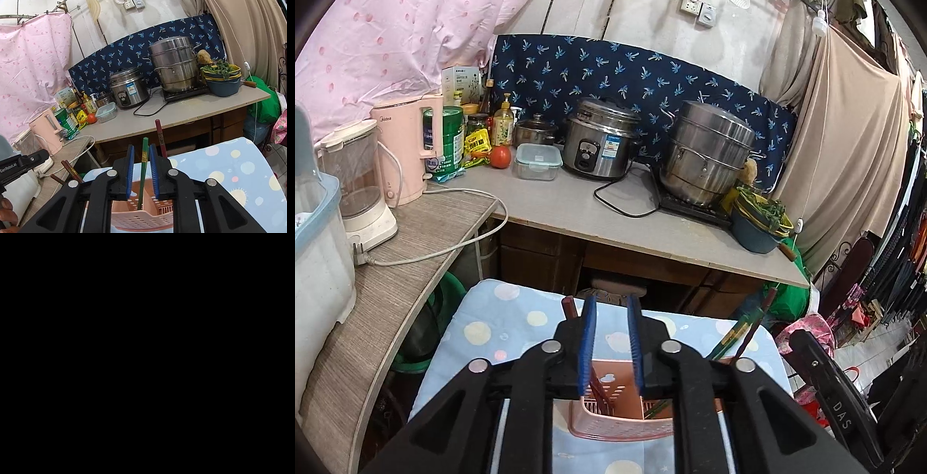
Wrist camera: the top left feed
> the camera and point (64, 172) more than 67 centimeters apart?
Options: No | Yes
No
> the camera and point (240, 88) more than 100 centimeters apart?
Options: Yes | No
No
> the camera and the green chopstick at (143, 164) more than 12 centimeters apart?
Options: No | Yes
Yes
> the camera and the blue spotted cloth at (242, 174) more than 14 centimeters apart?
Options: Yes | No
Yes
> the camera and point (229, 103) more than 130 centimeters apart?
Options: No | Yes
No
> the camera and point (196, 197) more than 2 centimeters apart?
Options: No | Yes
Yes
